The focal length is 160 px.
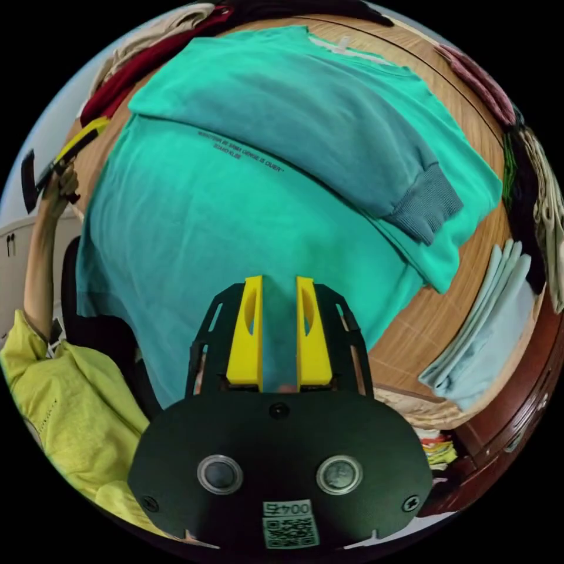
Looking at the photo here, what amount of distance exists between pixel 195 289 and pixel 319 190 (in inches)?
9.46

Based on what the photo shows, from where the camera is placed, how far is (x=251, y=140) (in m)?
0.17

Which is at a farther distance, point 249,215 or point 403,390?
point 403,390

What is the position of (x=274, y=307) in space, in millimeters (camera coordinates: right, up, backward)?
(-10, -33, -239)

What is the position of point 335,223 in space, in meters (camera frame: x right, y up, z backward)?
(0.072, 0.081, -0.201)

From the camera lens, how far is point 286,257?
0.724ft

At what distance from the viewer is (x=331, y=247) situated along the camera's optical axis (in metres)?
0.21

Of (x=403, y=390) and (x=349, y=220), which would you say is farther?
(x=403, y=390)

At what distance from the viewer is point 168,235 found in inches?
8.92

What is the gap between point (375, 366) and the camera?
28.1cm

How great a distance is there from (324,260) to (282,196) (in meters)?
0.10

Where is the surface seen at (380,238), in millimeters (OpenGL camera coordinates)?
(140, 64, -198)

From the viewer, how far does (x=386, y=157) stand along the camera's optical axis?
0.458 feet

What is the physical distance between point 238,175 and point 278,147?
0.223 ft

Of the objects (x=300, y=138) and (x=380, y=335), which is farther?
(x=380, y=335)

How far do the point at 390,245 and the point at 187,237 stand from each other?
0.31 meters

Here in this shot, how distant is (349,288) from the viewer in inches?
8.69

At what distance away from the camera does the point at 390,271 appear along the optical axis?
0.681ft

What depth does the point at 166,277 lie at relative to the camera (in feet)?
0.82

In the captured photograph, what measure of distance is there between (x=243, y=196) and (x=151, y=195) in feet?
0.58

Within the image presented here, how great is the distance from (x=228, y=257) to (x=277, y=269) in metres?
0.07
